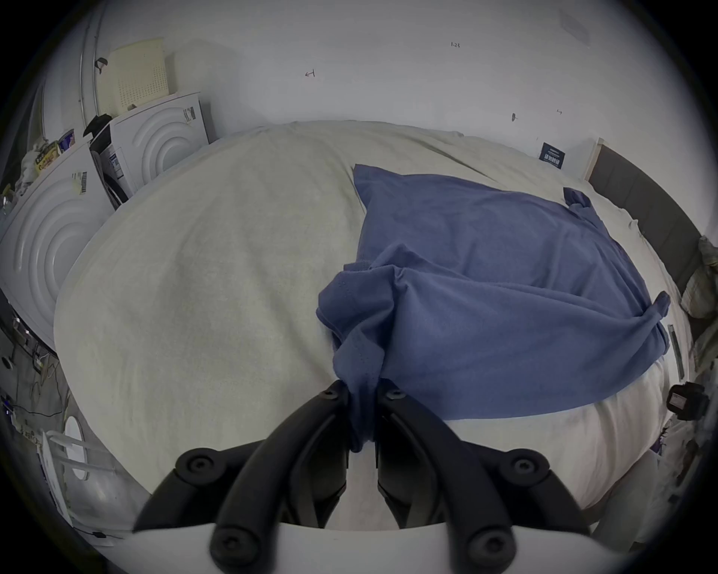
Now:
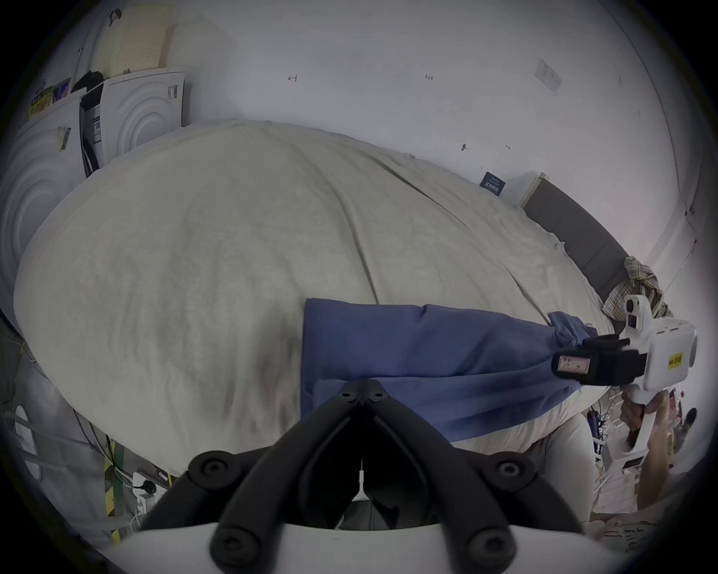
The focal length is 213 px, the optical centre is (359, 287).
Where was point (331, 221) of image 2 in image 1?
[360, 230]
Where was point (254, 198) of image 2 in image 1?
[261, 212]
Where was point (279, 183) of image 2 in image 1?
[295, 187]
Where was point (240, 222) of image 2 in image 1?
[239, 250]
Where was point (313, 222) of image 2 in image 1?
[334, 235]
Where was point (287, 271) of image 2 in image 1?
[289, 322]
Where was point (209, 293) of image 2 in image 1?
[194, 356]
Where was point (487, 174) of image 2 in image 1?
[544, 145]
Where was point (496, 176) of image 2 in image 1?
[554, 146]
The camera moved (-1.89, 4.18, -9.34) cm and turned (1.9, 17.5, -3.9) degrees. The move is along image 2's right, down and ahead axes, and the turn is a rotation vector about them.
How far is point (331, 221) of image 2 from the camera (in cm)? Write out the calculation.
Same point in image 1: (360, 230)
Lens distortion: small
Corrected for the turn = (360, 230) rotated by (-1.9, -17.5, 3.9) degrees = (297, 233)
Parallax in x = 297 − 331 = -34 px
Pixels from centre = 297 − 359 = -62 px
Depth = (focal length × move right − pixels from centre × move ahead) / parallax = (213 × (-1.89) − (-62) × (-9.34)) / (-34) = (-402.57 − 579.08) / (-34) = -981.65 / (-34) = 28.9 cm
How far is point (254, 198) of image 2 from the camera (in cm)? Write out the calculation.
Same point in image 1: (261, 212)
Lens distortion: too large to triangulate
Depth by eye ≈ 28.7 cm
